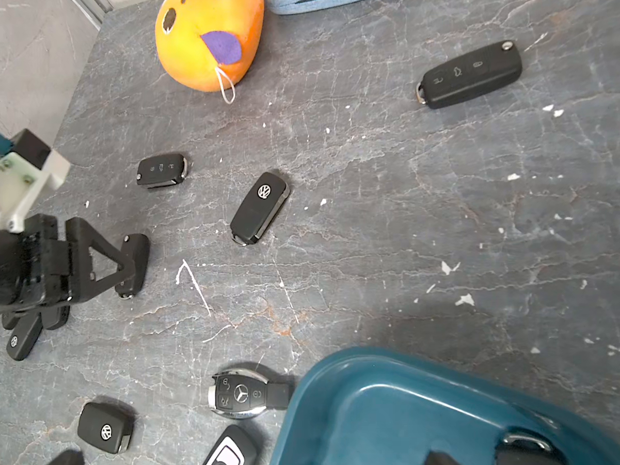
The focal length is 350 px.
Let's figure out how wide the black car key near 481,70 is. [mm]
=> 34 mm
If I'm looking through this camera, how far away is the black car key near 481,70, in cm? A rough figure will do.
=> 26 cm
